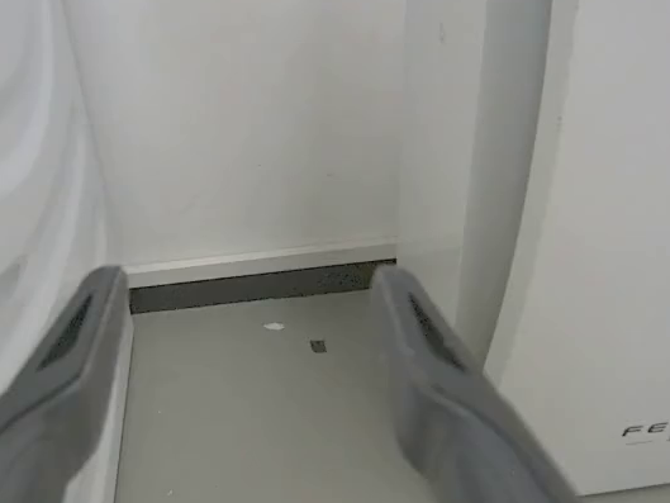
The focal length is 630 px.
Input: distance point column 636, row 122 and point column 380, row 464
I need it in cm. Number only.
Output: 38.4
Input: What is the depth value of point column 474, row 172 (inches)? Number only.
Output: 16.1
